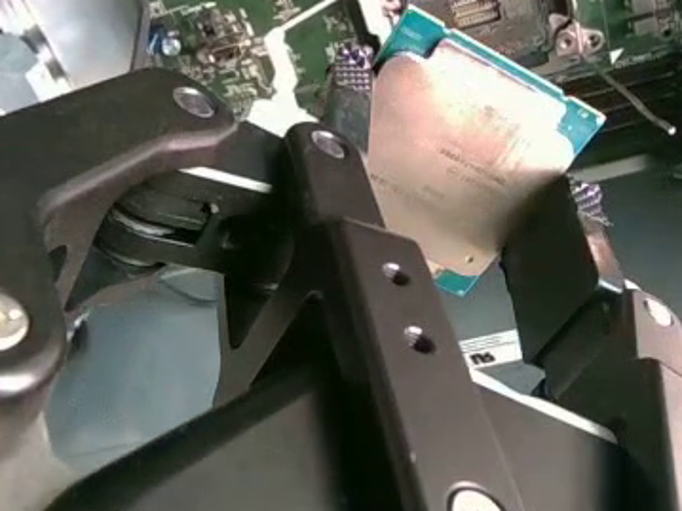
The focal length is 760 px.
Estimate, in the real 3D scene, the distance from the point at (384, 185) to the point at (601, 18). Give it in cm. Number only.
21.6
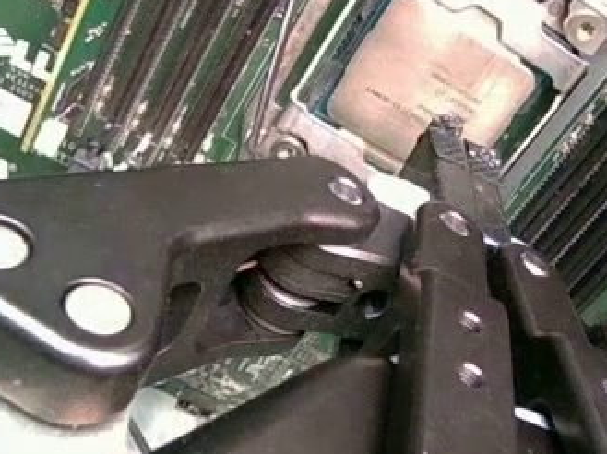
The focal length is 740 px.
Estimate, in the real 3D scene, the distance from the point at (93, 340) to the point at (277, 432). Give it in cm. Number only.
1.9
